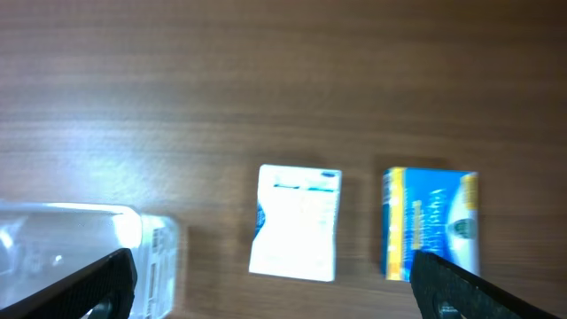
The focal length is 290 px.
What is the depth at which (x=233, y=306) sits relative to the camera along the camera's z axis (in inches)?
12.15

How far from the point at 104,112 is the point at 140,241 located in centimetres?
21.3

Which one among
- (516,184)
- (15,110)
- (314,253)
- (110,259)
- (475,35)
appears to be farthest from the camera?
(15,110)

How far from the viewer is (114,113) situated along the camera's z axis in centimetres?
36.5

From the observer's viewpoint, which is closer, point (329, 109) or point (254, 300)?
point (254, 300)

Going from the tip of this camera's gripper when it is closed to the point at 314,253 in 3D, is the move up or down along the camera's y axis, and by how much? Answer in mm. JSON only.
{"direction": "down", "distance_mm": 56}

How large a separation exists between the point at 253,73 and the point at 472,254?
0.306m

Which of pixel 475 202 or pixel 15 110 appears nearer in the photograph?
pixel 475 202

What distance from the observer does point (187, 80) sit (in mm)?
365

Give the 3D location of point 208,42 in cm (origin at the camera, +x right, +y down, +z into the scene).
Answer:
(-9.4, -15.1, 37.2)

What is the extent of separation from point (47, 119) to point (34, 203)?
109 millimetres

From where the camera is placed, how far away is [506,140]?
31.6cm

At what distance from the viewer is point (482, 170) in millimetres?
312

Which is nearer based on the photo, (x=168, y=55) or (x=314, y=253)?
(x=314, y=253)

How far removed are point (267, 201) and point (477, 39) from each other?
0.314m

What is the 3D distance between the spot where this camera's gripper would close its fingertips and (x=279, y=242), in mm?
190

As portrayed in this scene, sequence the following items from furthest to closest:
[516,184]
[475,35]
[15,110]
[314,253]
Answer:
1. [15,110]
2. [475,35]
3. [516,184]
4. [314,253]

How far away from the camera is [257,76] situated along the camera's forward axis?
1.170 ft

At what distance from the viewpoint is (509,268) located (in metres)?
0.292

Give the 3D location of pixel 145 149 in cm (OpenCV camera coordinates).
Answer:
(-16.6, -1.1, 35.2)

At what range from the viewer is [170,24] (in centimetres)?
38.2

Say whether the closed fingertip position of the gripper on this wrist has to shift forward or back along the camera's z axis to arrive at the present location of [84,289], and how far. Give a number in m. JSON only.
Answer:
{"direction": "back", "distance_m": 0.025}

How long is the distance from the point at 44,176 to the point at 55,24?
216 millimetres

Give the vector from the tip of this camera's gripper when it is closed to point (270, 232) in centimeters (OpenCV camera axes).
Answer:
(-1.0, 3.8, 18.6)

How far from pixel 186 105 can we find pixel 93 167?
5.45 inches

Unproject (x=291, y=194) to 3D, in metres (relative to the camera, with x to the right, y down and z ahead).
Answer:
(0.011, 0.036, 0.286)

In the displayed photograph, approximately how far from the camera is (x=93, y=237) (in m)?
0.336
